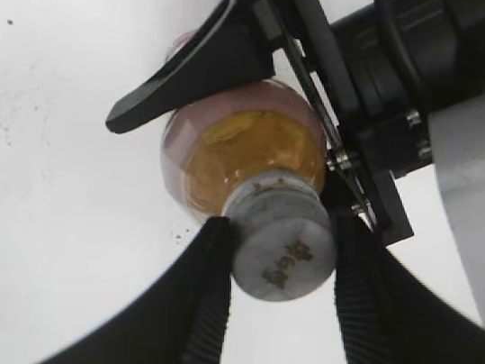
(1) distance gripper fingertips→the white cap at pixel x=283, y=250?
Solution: 6 mm
